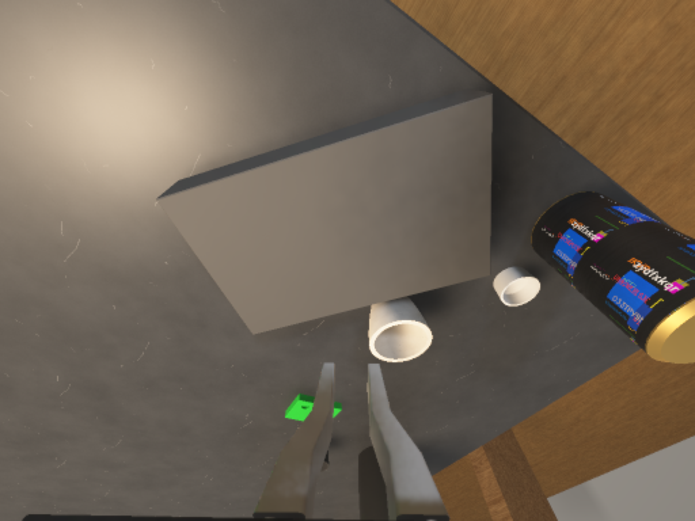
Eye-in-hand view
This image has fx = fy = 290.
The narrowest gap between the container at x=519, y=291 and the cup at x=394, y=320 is 7.9 centimeters.
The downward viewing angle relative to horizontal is 55°.
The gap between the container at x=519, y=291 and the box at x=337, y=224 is 4.2 centimeters.
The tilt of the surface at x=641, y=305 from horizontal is 90°.
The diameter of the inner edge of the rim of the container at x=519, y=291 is 3.2 centimeters.
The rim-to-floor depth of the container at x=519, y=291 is 1.4 centimeters.
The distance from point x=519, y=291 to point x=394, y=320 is 14.6 centimeters.
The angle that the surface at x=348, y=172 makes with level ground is 0°.
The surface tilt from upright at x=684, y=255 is 0°.
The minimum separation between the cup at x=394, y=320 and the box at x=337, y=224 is 1.0 centimeters.
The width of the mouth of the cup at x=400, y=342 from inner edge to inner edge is 4.7 centimeters.
